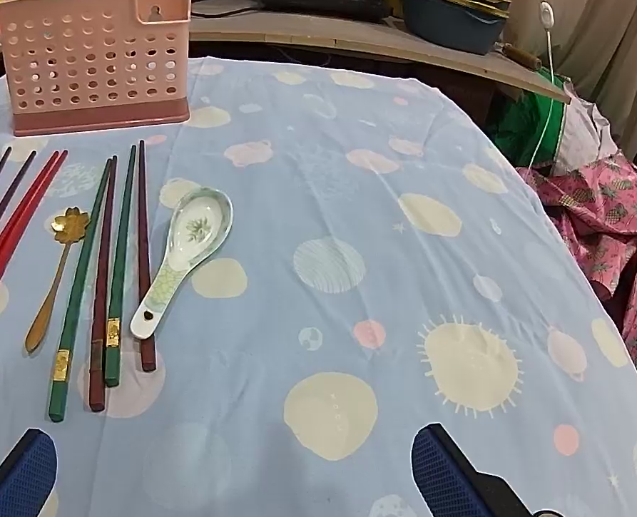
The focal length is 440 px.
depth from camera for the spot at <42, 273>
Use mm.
240 millimeters
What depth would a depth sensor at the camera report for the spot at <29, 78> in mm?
332 millimeters
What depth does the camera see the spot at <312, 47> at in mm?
688 millimeters
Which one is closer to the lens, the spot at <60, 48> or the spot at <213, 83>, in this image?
the spot at <60, 48>
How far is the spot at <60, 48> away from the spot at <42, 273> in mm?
231 millimeters
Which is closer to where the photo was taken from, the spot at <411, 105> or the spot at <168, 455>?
the spot at <168, 455>
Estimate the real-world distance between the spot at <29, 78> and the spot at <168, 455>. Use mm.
372 millimeters
